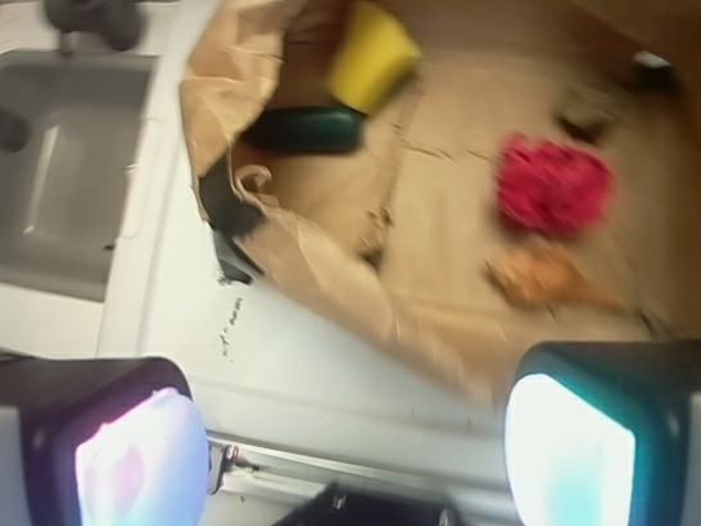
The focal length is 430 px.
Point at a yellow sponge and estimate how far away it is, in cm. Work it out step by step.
Location: (378, 52)
Edge pixels: (340, 100), (394, 18)
Span in the image = √((394 - 340)² + (100 - 18)²) = 98 px
Real span ≈ 5.4 cm
Distance from the camera = focal length · real span / span in the image = 430 · 5.4 / 98 = 23.7 cm
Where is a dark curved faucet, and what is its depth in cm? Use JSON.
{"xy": [80, 4], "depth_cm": 28.1}
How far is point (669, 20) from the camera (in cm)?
19.4
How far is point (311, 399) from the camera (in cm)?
25.8
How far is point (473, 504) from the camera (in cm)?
24.2
